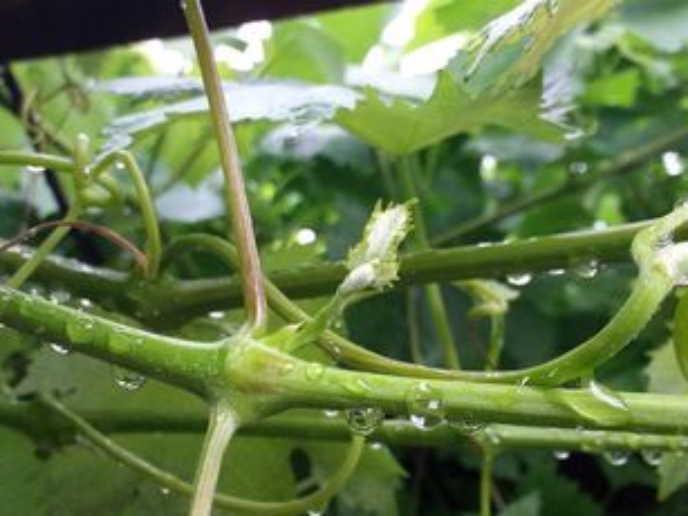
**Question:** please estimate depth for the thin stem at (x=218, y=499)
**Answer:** approx. 384 millimetres

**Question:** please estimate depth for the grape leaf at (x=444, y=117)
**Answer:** approx. 408 millimetres

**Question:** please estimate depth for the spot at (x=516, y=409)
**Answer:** approx. 302 millimetres

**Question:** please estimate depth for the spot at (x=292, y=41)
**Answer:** approx. 543 millimetres

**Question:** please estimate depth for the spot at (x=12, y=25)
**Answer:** approx. 457 millimetres

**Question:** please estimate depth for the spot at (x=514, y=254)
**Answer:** approx. 374 millimetres

